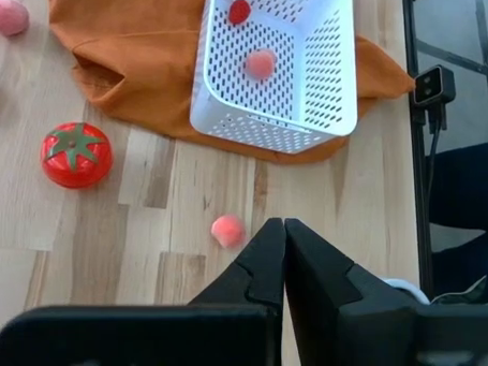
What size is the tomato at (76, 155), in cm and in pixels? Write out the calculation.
Real size ≈ 5.3 cm
Opposite edges: (76, 122), (76, 188)
Apparent size = 188 − 122 = 66 px
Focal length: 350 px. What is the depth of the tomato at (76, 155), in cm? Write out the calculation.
Distance = focal length × real size / apparent size = 350 × 5.3 / 66 = 28.1 cm
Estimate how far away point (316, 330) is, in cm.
7.0
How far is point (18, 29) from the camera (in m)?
0.309
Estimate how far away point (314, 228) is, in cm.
39.3
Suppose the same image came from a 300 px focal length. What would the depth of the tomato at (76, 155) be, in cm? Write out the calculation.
Distance = focal length × real size / apparent size = 300 × 5.3 / 66 = 24.1 cm
